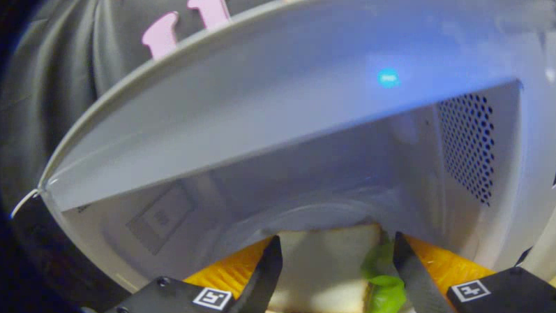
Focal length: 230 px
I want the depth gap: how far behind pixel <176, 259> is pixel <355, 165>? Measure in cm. 10.7 centimeters
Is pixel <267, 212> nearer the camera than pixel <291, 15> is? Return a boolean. False
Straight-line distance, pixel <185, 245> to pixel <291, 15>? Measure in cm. 29.6 centimeters
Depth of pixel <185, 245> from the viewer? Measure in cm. 25.2 centimeters
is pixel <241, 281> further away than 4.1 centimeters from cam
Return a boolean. True
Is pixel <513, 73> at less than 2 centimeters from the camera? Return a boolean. False
